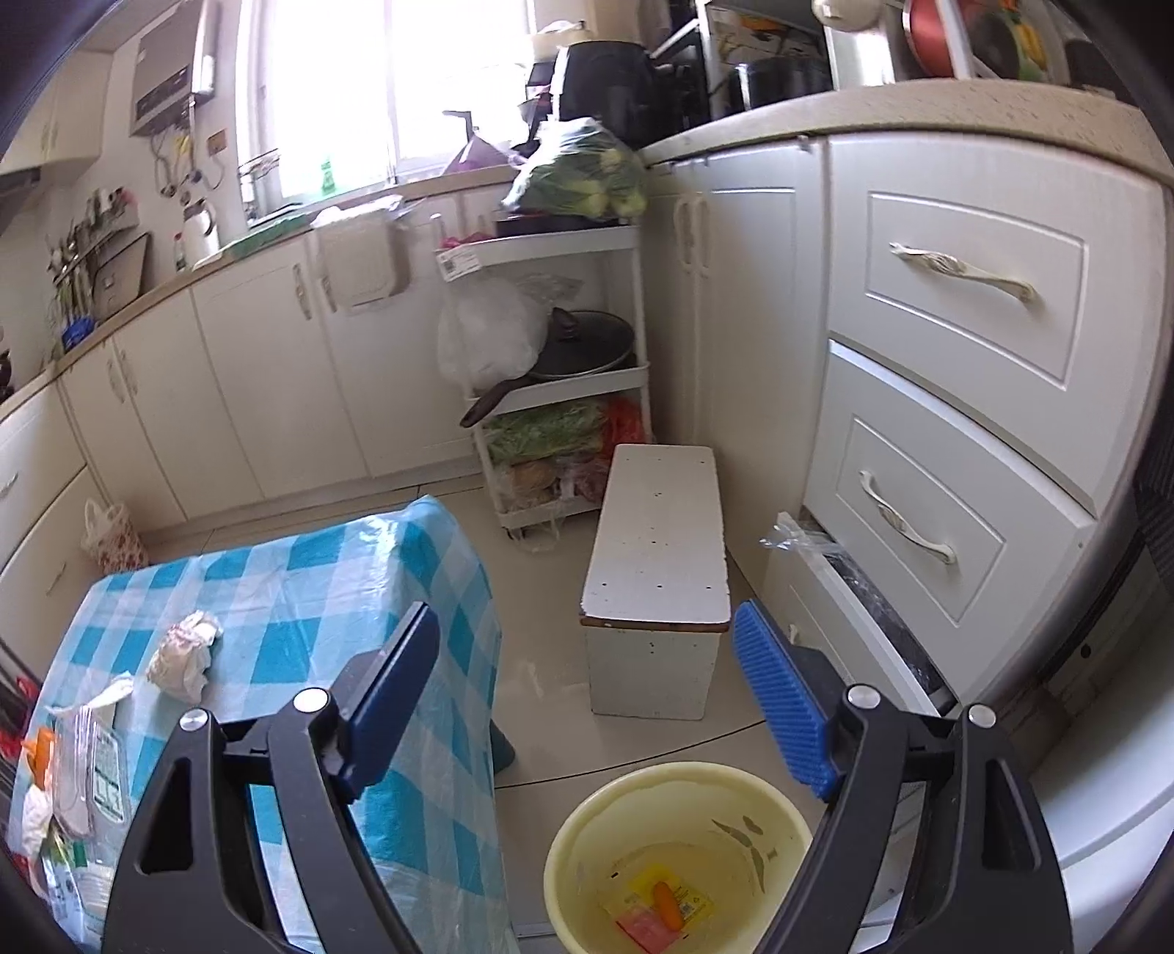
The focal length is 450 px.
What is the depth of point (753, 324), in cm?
55.1
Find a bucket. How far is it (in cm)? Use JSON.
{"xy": [682, 856], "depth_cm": 41.7}
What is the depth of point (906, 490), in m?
0.338
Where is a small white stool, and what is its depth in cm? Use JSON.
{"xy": [654, 614], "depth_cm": 47.8}
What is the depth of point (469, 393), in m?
0.811
